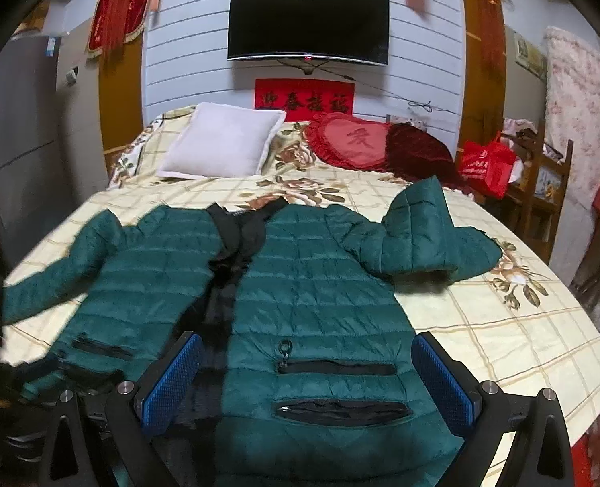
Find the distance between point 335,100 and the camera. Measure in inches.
Estimated at 43.2 in.
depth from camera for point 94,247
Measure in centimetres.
Roughly 29.7 cm from the viewpoint.
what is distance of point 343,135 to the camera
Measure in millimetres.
The depth is 1086 mm.
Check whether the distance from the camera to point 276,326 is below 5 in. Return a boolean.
False
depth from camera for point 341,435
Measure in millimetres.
141 mm, roughly.
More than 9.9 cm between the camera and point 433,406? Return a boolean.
True
